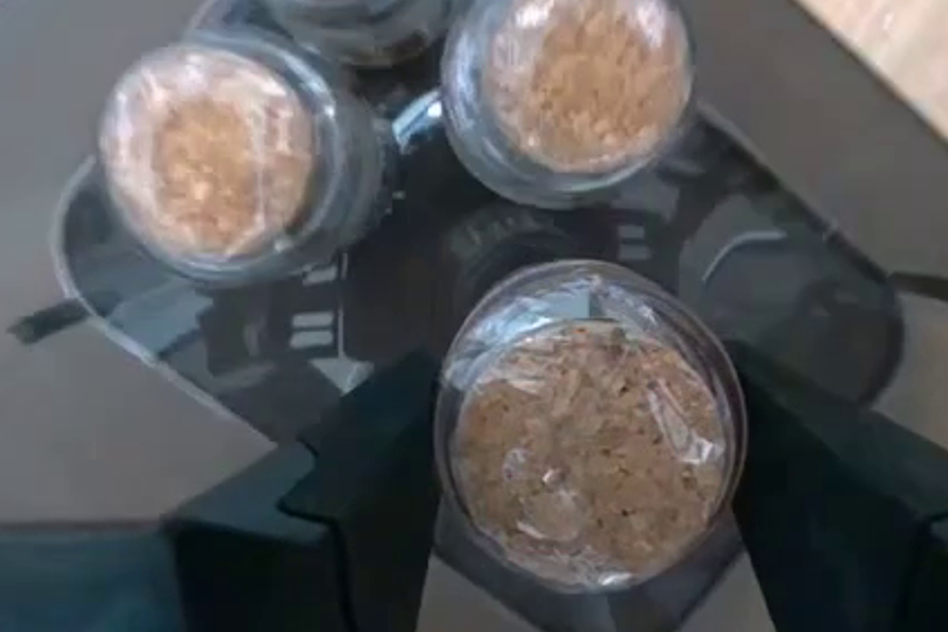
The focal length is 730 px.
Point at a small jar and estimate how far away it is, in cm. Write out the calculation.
Position in the image: (243, 151)
Edge pixels: (161, 259), (315, 66)
Apparent span = √((315 − 161)² + (259 − 66)²) = 247 px
Actual span ≈ 3.6 cm
Distance = focal length × actual span ÷ apparent span = 730 × 3.6 ÷ 247 = 10.6 cm
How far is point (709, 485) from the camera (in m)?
0.081
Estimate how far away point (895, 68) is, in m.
0.172
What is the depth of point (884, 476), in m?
0.065
